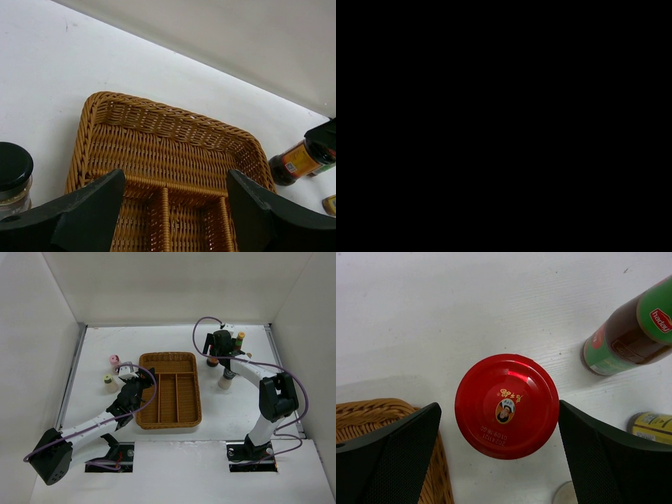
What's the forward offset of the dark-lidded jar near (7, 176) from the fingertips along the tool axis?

Roughly 1.3 cm ahead of the tips.

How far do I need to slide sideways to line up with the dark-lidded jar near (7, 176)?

About 12.3 cm to the left, I think.

